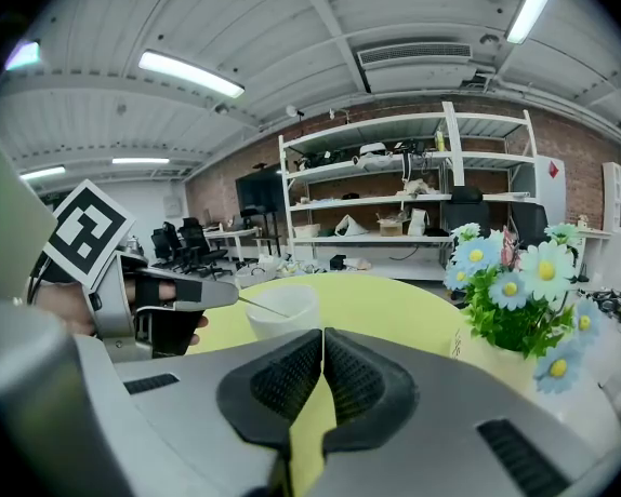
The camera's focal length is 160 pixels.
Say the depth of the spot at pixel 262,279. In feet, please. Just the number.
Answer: 5.8
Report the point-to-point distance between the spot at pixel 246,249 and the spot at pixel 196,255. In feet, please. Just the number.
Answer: 4.4
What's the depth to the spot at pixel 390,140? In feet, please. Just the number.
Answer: 6.5
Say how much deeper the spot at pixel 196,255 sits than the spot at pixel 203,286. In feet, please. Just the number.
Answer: 8.2
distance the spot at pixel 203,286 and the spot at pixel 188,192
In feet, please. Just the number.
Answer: 22.0
